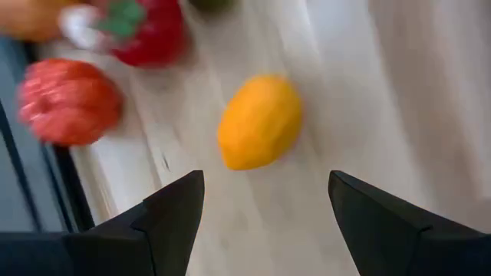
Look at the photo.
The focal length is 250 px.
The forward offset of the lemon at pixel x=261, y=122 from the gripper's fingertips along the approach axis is 7cm.
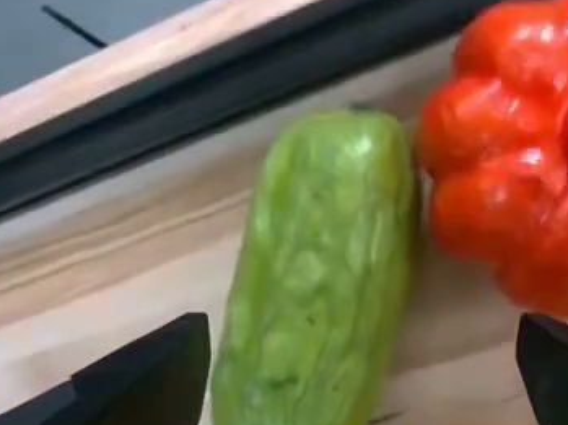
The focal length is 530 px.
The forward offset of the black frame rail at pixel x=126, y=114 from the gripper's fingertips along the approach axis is 7cm.
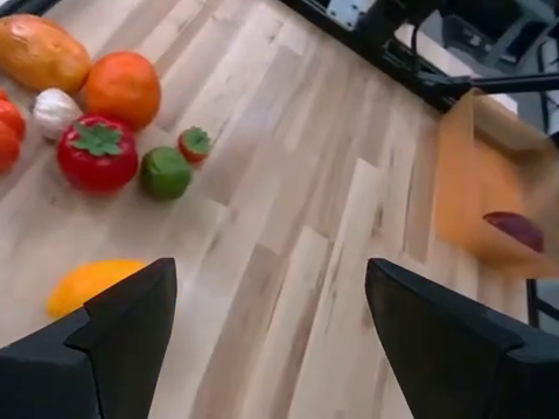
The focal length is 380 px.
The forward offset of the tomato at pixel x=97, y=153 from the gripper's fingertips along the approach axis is 20cm.
